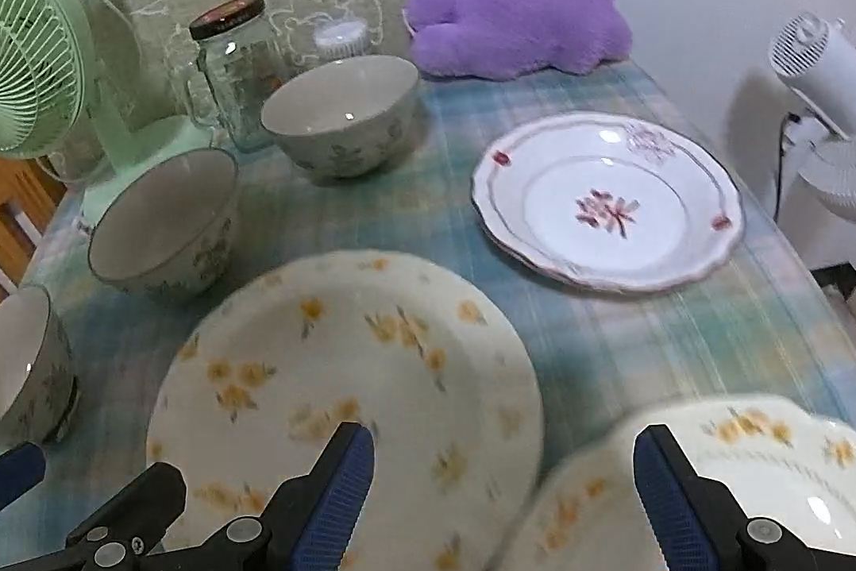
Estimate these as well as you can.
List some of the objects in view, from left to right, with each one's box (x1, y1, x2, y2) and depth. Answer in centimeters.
white floral bowl: [88, 148, 239, 300]; 30.0 cm
white floral bowl: [261, 56, 419, 179]; 36.7 cm
white floral plate: [472, 112, 743, 293]; 32.6 cm

